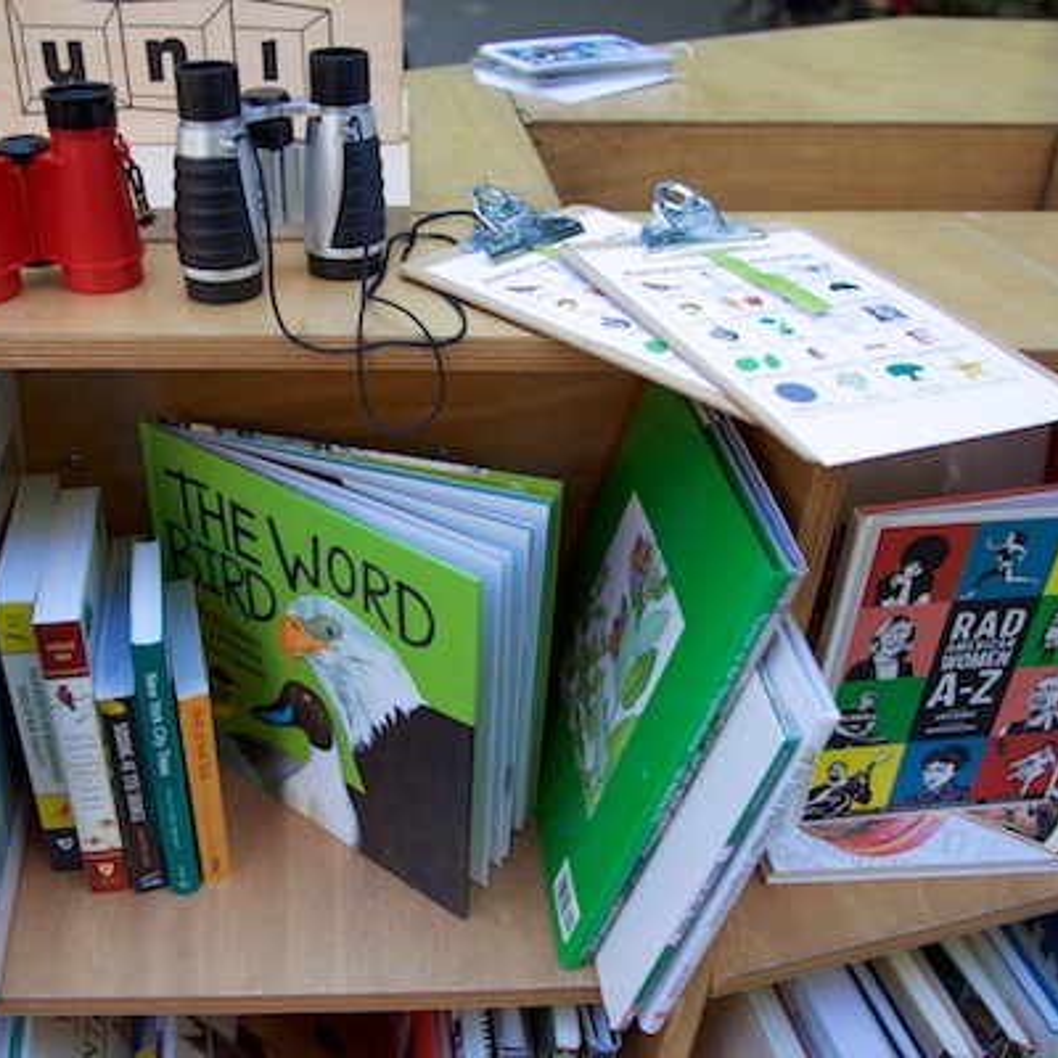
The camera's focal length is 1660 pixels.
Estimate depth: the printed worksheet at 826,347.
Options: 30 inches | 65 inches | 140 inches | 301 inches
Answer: 30 inches
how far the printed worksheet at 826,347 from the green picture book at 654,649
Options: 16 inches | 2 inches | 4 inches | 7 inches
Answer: 7 inches
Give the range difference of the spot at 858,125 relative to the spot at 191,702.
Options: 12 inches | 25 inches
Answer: 12 inches
